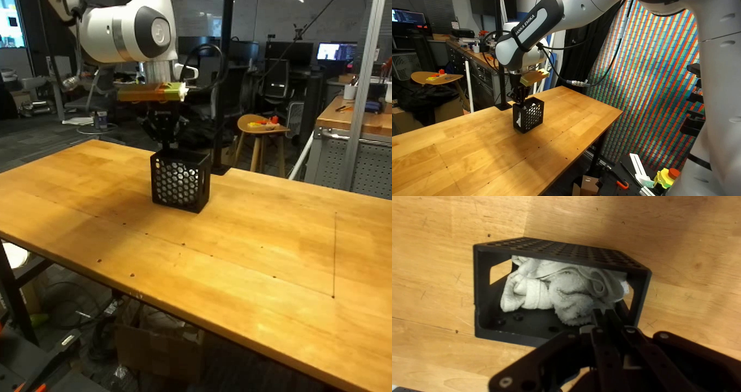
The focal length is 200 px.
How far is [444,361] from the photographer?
355mm

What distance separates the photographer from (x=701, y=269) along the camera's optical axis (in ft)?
0.88

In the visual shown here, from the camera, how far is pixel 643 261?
0.888 feet

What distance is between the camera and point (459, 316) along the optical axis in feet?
1.06

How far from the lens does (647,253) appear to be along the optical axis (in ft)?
0.88

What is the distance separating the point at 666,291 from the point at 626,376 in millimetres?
236

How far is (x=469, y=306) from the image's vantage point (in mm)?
315

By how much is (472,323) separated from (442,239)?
13.3 centimetres

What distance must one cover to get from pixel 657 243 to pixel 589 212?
98mm

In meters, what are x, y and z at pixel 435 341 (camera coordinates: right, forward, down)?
(-0.226, 0.342, 0.080)

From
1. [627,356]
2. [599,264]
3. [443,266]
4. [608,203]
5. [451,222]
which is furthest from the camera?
[443,266]

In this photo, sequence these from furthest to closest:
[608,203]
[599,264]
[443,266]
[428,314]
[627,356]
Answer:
1. [428,314]
2. [443,266]
3. [608,203]
4. [599,264]
5. [627,356]

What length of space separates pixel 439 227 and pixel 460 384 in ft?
0.90

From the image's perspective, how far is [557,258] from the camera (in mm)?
157

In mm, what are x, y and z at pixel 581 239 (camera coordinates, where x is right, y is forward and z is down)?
(19, 268, -75)

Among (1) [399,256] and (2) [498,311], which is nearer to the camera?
(2) [498,311]

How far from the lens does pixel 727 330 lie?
0.964ft

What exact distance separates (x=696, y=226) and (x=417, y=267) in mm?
393

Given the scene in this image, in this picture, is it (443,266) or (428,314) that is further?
(428,314)

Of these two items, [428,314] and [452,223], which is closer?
[452,223]

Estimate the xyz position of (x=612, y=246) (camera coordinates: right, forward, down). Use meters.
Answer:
(0.060, 0.267, -0.066)

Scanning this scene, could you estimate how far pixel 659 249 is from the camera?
26.4cm

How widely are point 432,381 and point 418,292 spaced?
176mm
